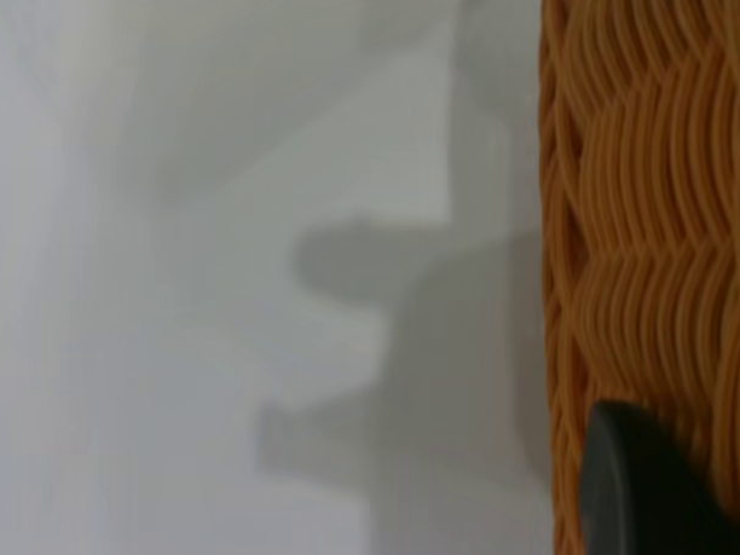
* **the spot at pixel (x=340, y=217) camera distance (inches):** 11
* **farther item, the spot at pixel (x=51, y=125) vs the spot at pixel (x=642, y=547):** spot at pixel (x=51, y=125)
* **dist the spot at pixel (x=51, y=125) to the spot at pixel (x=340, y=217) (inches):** 5
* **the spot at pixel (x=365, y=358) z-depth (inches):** 11
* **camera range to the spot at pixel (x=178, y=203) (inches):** 11
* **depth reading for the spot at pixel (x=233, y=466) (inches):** 11
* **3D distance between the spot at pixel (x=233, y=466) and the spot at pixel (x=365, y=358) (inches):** 3
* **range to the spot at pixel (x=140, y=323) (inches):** 11
